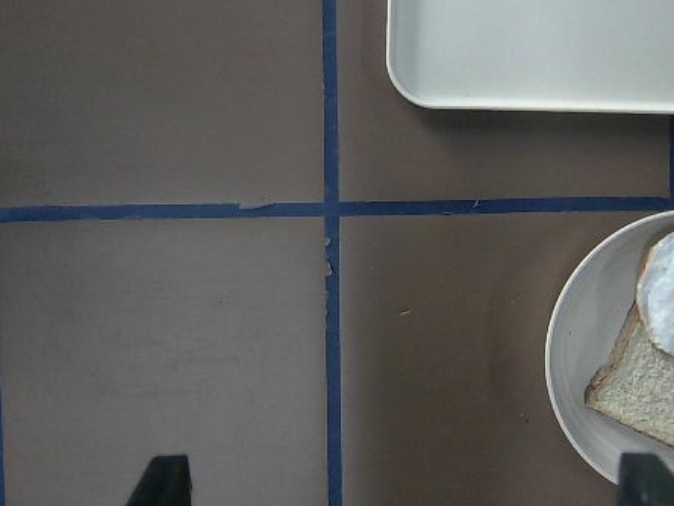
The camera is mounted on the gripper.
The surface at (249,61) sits 18.9 in from the camera.
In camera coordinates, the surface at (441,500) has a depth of 20.0 in.
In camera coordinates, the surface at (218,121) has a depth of 19.1 in.
